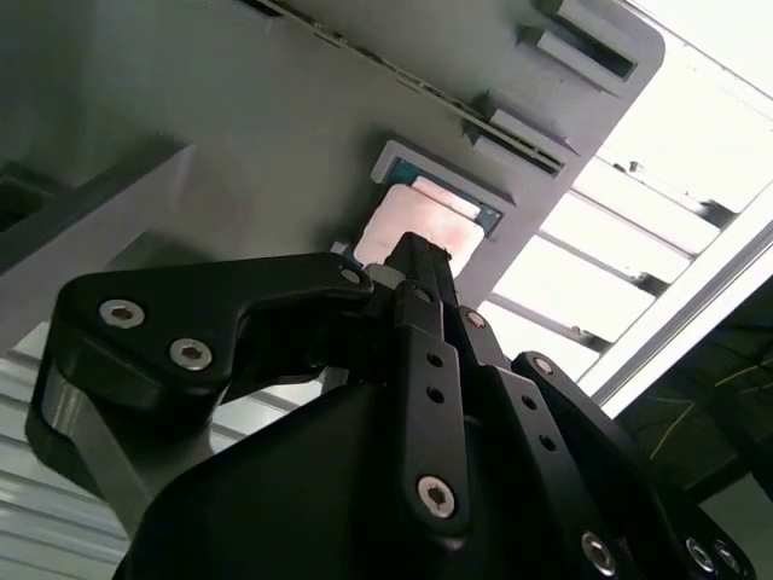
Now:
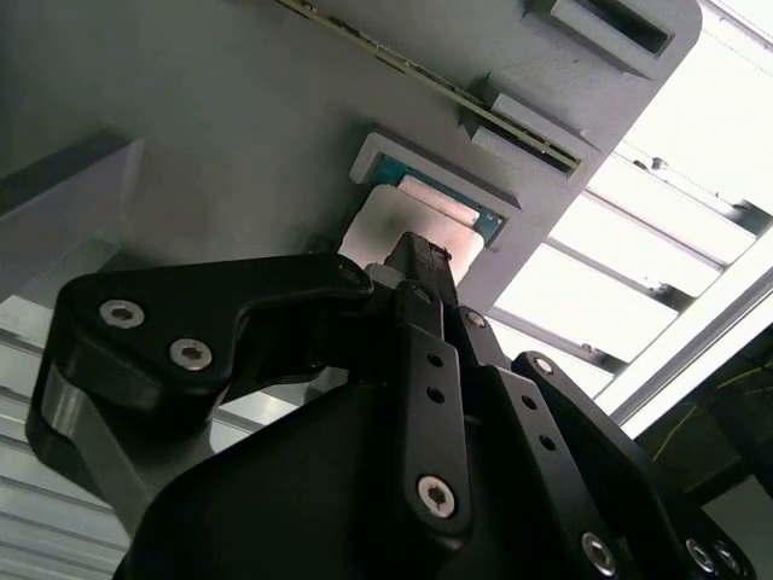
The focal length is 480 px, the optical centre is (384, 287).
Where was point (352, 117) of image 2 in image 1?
[372, 128]
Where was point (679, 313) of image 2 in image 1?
[656, 298]
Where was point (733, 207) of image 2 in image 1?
[701, 204]
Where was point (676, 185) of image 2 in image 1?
[651, 185]
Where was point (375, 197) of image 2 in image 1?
[391, 195]
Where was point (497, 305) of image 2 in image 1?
[494, 291]
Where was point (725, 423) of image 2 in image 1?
[722, 421]
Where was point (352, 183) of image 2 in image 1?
[372, 183]
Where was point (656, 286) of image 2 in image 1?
[636, 275]
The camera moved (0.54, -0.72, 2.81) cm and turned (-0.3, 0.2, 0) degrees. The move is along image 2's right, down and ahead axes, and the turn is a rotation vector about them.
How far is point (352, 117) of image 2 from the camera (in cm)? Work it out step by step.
Same point in image 1: (372, 128)
Lens distortion: small
Without the rotation = (372, 128) rotated by (0.3, -0.2, 0) degrees = (370, 125)
Parallax in x = 370 - 352 = 18 px
Pixels from centre = 370 - 384 = -14 px
Depth = (focal length × move right - pixels from centre × move ahead) / parallax = (480 × 0.54 - (-14) × 2.81) / 18 = (259.2 - (-39.34)) / 18 = 298.54 / 18 = 16.6 cm
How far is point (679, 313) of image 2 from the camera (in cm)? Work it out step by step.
Same point in image 1: (656, 298)
Lens distortion: small
Without the rotation = (656, 298) rotated by (0.3, -0.2, 0) degrees = (654, 295)
Parallax in x = 654 - 679 = -25 px
Pixels from centre = 654 - 384 = 270 px
Depth = (focal length × move right - pixels from centre × move ahead) / parallax = (480 × 0.54 - 270 × 2.81) / (-25) = (259.2 - 758.7) / (-25) = -499.5 / (-25) = 20.0 cm
